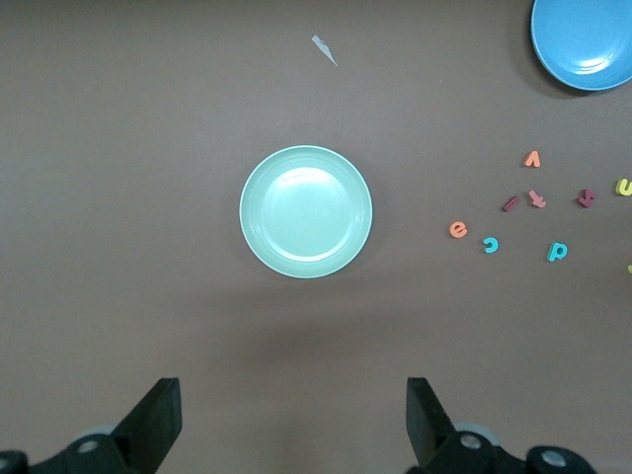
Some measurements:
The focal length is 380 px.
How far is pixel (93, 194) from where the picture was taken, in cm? Around 58.2cm.
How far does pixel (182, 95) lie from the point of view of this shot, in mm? Around 569mm.
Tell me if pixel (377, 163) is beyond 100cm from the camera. No.
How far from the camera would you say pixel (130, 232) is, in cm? Around 59.1cm.
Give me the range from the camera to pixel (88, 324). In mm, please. Around 606mm.
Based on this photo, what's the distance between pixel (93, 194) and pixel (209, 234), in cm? Around 18.7cm.
